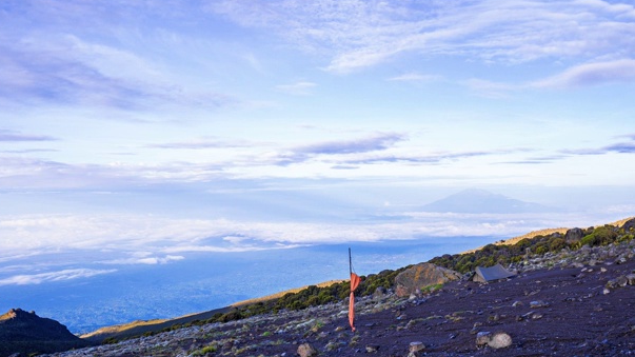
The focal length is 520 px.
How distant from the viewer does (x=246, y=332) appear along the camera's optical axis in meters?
22.2

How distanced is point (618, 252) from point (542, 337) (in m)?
15.4

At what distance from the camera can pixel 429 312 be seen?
17878mm

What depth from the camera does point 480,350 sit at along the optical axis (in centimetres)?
1023

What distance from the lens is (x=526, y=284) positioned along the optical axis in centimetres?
1963

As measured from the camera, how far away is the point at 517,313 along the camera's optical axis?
13664 mm

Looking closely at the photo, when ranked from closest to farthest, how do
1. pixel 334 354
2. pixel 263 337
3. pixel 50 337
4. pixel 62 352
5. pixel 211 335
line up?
pixel 334 354
pixel 263 337
pixel 211 335
pixel 62 352
pixel 50 337

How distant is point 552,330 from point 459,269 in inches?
900

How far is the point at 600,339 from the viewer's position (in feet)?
30.8

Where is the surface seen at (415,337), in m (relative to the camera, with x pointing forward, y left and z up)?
(13.27, -2.51, -4.07)

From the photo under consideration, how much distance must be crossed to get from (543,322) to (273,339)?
938 centimetres

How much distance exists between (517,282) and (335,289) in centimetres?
1844

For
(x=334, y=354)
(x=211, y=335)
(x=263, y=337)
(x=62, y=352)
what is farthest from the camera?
(x=62, y=352)

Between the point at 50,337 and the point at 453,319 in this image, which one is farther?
the point at 50,337

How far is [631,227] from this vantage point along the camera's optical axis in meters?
34.4

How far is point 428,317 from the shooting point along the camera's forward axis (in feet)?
53.8

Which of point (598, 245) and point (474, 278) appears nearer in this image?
point (474, 278)

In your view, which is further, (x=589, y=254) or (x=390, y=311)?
(x=589, y=254)

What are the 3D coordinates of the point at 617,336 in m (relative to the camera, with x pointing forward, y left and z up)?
(9.42, -5.47, -2.88)

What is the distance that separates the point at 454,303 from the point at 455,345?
25.3ft

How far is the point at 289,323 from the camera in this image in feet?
73.4

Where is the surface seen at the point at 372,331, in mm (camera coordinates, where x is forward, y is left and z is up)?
(15581, -1644, -4582)

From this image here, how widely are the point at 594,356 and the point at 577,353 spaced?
39cm
